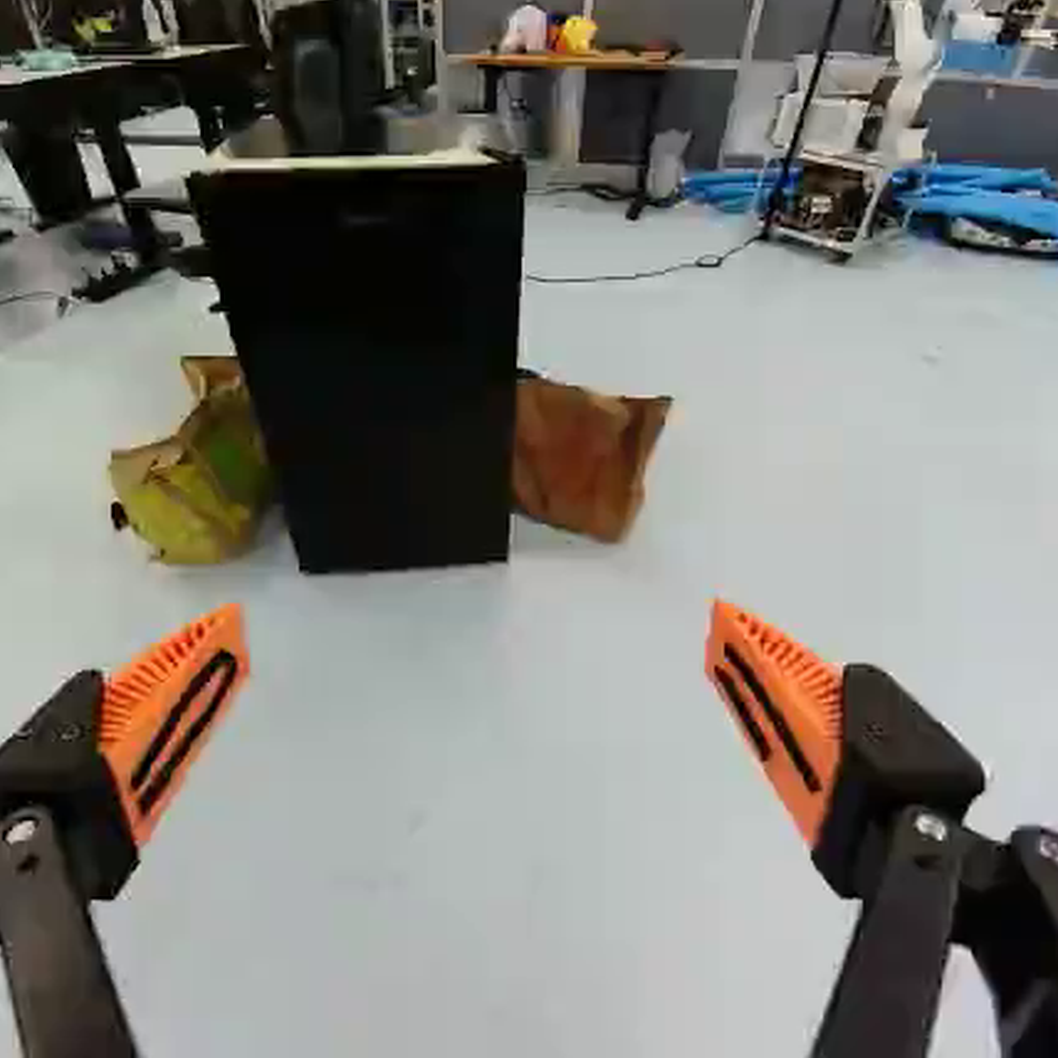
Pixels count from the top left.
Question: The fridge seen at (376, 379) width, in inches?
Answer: Probably around 17.6 inches.

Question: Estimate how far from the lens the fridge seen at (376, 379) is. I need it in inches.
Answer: Around 39.0 inches.

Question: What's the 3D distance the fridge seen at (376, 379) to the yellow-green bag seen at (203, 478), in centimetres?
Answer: Estimated: 54.3 centimetres.

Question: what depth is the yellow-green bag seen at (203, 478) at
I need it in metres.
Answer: I'd estimate 1.286 metres.

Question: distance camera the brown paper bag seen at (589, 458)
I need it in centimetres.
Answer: That's 132.1 centimetres.

